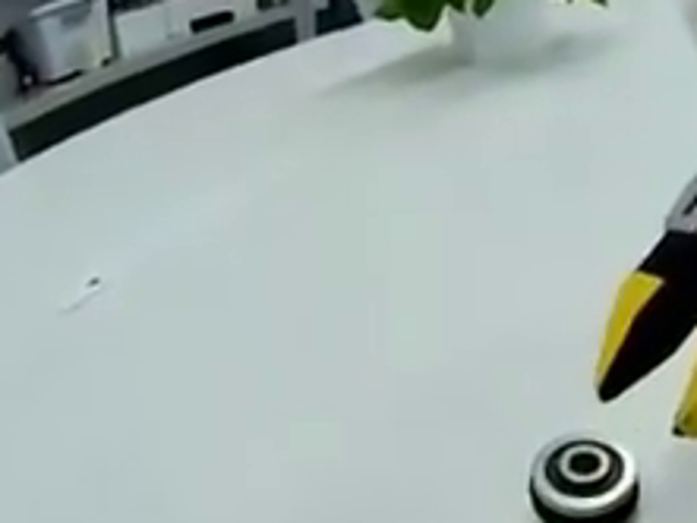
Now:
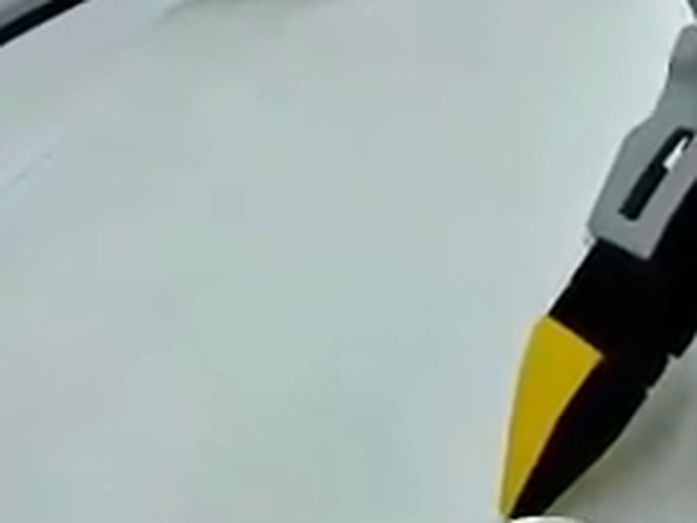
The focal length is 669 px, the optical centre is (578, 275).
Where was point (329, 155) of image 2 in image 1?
[477, 231]
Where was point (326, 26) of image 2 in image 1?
[471, 126]
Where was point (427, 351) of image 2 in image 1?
[537, 355]
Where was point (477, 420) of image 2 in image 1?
[562, 393]
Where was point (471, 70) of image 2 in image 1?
[582, 176]
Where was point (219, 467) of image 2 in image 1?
[404, 406]
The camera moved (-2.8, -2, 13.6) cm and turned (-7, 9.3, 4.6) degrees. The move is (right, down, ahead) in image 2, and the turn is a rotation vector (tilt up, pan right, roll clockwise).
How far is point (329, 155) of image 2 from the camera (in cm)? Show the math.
Match in image 1: (477, 231)
Lens distortion: too large to triangulate
Depth by eye: about 30.3 cm
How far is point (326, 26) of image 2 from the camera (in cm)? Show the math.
Match in image 1: (471, 126)
Lens distortion: too large to triangulate
Depth by eye: about 48.2 cm
